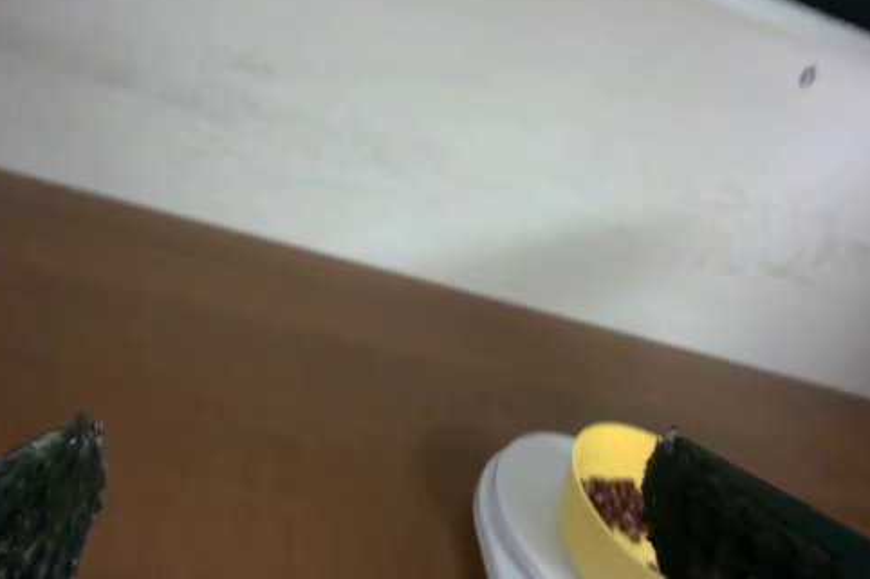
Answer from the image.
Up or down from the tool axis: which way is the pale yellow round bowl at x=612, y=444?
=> Down
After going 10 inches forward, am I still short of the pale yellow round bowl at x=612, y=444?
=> No
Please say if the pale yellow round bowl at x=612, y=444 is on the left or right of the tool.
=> right
